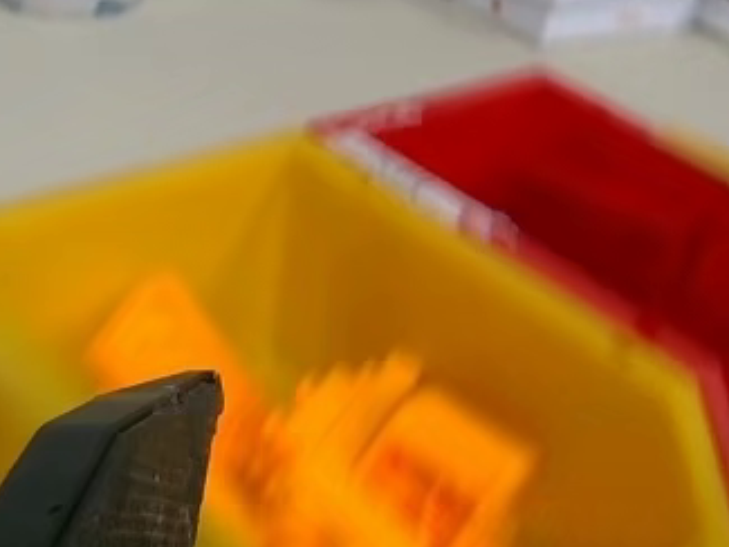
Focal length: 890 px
**Question:** Checking: how far is the spot at pixel column 281, row 182 from my camera right now?
**Answer:** I'd say 25.1 centimetres.

**Question:** Checking: how far is the spot at pixel column 270, row 471 from my camera right now?
**Answer:** I'd say 19.4 centimetres.

**Question:** Checking: how far is the spot at pixel column 469, row 256 from my camera right now?
**Answer:** I'd say 22.0 centimetres.

**Question:** Checking: how far is the spot at pixel column 108, row 494 from my camera right now?
**Answer:** I'd say 7.2 centimetres.

**Question:** Checking: how far is the spot at pixel column 691, row 36 from my camera right now?
**Answer:** I'd say 66.9 centimetres.

**Question:** Checking: how far is the spot at pixel column 339, row 335 from my camera right now?
**Answer:** I'd say 25.6 centimetres.

**Question:** Estimate the camera's range to the spot at pixel column 398, row 319.
**Answer:** About 24.0 centimetres.

**Question:** I need the actual distance from the spot at pixel column 339, row 335 to the spot at pixel column 469, row 256, not the on-screen one.
**Answer:** They're about 5.3 centimetres apart.

